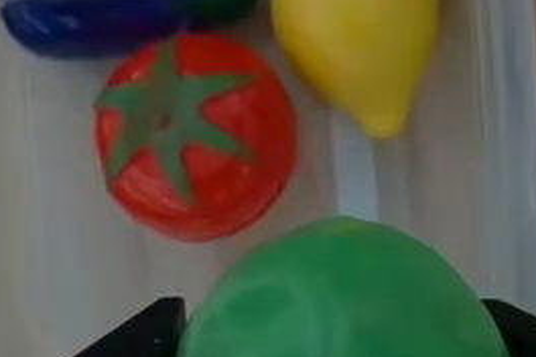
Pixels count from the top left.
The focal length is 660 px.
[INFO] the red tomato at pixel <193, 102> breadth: 5 cm
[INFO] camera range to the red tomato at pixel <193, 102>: 16 cm
